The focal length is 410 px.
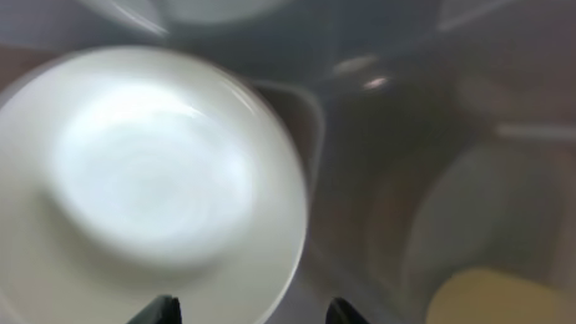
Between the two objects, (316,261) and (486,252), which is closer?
(316,261)

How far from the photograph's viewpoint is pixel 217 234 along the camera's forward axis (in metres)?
0.19

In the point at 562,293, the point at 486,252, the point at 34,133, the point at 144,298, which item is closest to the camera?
the point at 34,133

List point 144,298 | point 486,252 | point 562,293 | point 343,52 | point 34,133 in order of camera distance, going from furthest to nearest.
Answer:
point 562,293, point 486,252, point 343,52, point 144,298, point 34,133

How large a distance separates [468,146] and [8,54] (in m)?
0.24

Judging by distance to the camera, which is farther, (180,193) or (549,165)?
(549,165)

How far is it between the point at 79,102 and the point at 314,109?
11.4cm

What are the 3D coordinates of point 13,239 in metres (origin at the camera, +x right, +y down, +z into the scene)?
(-0.122, 0.035, 0.167)

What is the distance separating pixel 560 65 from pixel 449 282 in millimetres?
143

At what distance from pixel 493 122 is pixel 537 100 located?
0.03 metres

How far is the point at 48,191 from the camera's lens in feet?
0.57

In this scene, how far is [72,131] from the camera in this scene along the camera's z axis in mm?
170

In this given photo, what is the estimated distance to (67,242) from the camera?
177mm

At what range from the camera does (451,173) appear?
242 millimetres

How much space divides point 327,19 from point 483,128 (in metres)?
0.11

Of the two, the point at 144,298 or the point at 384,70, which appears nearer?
the point at 144,298

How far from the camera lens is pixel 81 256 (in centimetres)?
17.9

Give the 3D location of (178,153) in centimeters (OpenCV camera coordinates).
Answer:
(-5.0, -0.4, 18.3)

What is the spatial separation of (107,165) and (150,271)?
0.184 feet

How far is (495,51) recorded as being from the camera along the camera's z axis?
0.795 feet

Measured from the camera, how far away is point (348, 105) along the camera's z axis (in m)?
0.22

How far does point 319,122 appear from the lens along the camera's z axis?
0.22 metres

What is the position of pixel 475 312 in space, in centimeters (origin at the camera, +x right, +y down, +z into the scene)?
(10.1, 8.1, 22.4)
